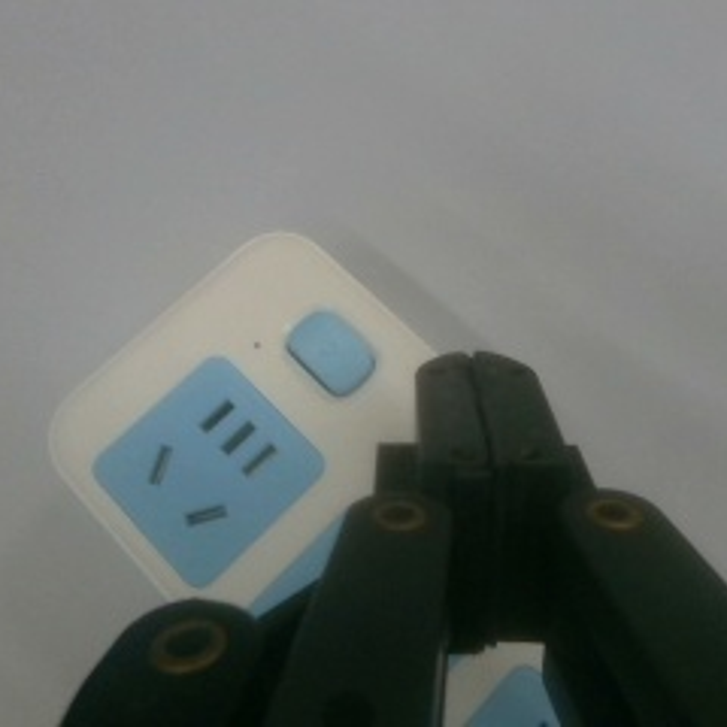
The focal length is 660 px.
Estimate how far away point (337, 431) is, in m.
0.132
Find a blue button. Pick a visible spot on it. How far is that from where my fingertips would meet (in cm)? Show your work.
Where the fingertips would meet: at (463, 401), depth ≈ 11.2 cm
Blue button: at (328, 349), depth ≈ 13.6 cm
Ahead = object depth − fingertip depth = 13.6 − 11.2 = 2.4 cm
Right of the fingertips ≈ -2.6 cm
Down from the fingertips ≈ -0.9 cm
Total distance = √(ahead² + right² + down²) = √(2.4² + (-2.6)² + (-0.9)²) = 3.7 cm
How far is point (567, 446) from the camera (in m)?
0.088
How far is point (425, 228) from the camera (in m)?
0.179
